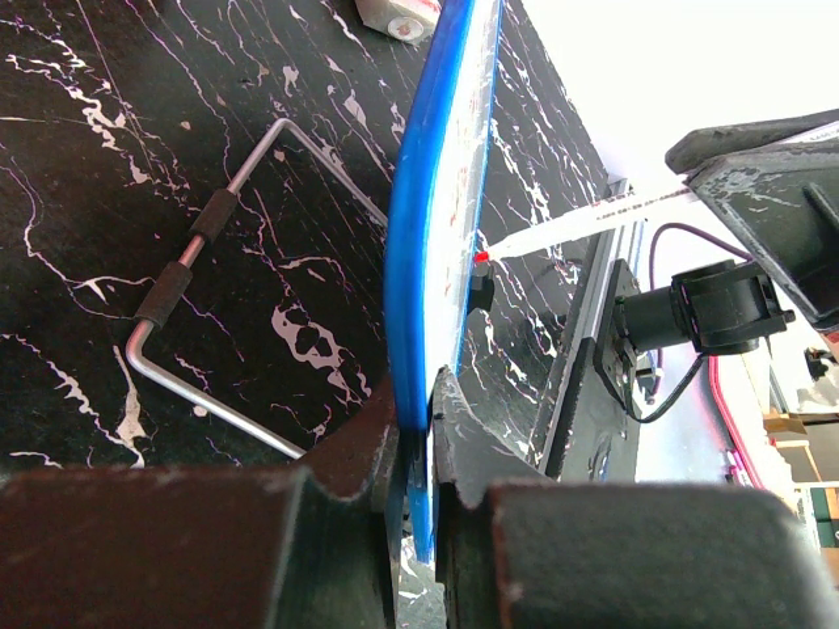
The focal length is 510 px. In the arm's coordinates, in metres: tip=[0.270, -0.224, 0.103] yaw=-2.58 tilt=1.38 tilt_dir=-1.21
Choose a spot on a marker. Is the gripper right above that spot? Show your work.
Marker: at (577, 226)
Spot straight below the gripper: (243, 431)
Gap right in the picture ≈ 0.042 m
Gap up in the picture ≈ 0.059 m
Picture right, in the arm's axes = (cos(yaw), sin(yaw)) = (cos(-2.58), sin(-2.58)) = (-0.846, -0.533)
Picture up, in the arm's axes = (-sin(yaw), cos(yaw)) = (0.533, -0.846)
Move = gap right × picture right + gap up × picture up = 0.042 × (-0.846, -0.533) + 0.059 × (0.533, -0.846) = (-0.004, -0.072) m
Goal = tip + move = (0.270, -0.224) + (-0.004, -0.072) = (0.266, -0.296) m
Distance to move = √((-0.004)² + (-0.072)²) = 0.072 m
Lined up (within 0.02 m)? 0.072 ≥ 0.02, so no
